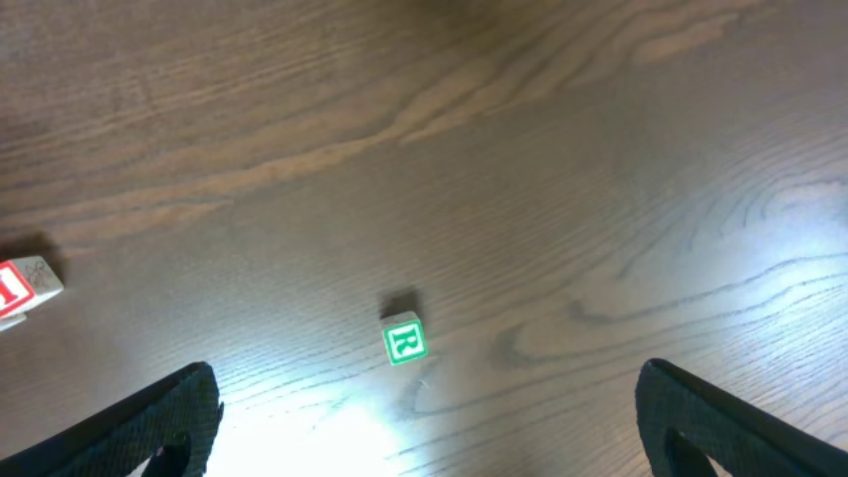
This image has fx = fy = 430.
Question: If x runs from the photo's left edge rightward, is the block seen at (x=31, y=285)'s x minus the green-marked cube seen at (x=404, y=339)'s x negative?
Answer: Yes.

Question: If you trim the photo inward from its left edge, which gets cut off first, the green-marked cube seen at (x=404, y=339) or the block seen at (x=31, y=285)?
Answer: The block.

